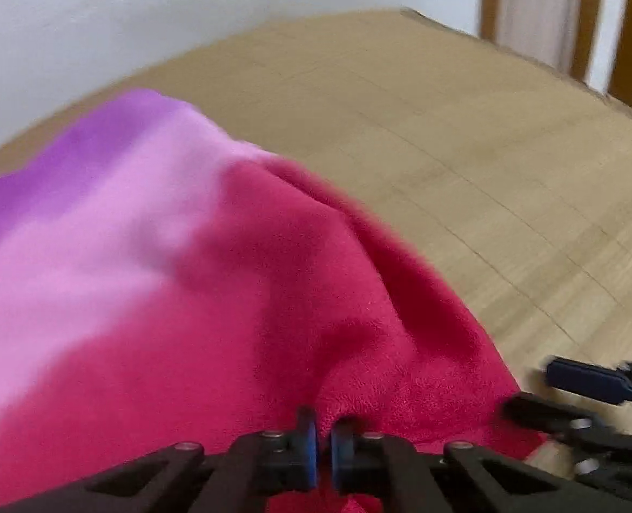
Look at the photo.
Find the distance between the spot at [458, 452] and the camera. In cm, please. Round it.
8cm
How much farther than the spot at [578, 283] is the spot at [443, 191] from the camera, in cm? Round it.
8cm
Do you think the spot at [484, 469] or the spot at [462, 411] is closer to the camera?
the spot at [484, 469]
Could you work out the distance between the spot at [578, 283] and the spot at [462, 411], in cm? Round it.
15cm
